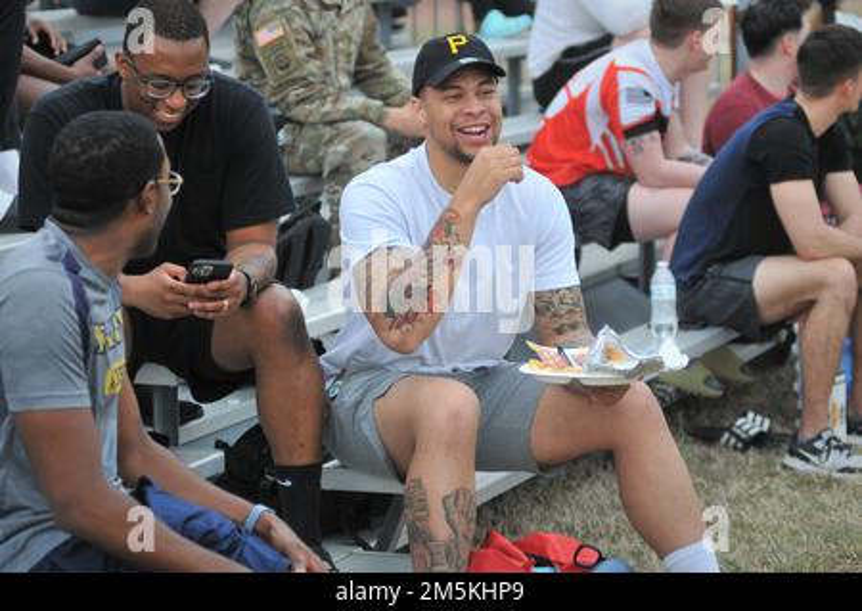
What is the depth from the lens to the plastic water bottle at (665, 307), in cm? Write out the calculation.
Edge pixels: (662, 260), (662, 344)
True size across the view ≈ 29.5 cm
Size in pixels = 344 − 260 = 84 px
Focal length ≈ 1690 px
Distance = focal length × true size ÷ size in pixels = 1690 × 29.5 ÷ 84 = 593.5 cm
